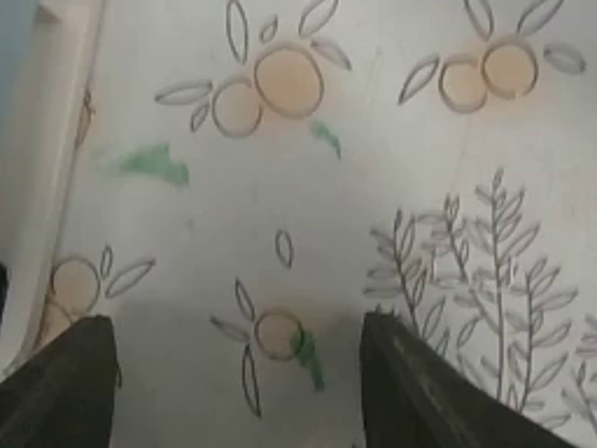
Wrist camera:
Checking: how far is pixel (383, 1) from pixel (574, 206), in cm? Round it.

5 cm

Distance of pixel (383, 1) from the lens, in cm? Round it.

16 cm

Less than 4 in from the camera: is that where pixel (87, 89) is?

no

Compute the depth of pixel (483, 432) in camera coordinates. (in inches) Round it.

4 in

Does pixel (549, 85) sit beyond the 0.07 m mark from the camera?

yes

